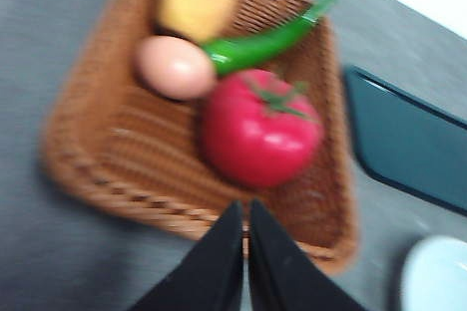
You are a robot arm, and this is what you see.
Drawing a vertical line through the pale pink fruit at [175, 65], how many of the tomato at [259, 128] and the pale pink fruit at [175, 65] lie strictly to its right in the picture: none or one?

one

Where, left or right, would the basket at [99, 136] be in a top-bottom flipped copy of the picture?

left

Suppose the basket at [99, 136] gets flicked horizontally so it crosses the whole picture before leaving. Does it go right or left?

right

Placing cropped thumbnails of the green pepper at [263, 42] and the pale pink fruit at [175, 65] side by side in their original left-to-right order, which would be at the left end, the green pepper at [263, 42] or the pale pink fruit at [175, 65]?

the pale pink fruit

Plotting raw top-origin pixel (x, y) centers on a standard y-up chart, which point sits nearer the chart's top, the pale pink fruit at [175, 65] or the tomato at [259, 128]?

the tomato

